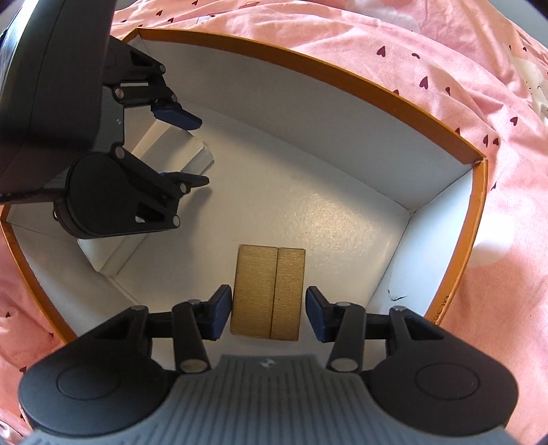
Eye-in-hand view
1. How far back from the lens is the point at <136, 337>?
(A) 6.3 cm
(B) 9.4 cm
A
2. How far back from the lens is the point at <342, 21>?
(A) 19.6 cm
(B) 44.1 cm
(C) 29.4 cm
C
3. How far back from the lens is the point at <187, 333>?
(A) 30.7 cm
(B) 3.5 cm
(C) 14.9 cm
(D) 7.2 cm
D
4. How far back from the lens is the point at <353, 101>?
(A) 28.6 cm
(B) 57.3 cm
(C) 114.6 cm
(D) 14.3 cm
D
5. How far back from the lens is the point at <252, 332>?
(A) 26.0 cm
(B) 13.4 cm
B
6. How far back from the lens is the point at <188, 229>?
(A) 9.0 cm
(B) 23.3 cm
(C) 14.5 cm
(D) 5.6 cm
B
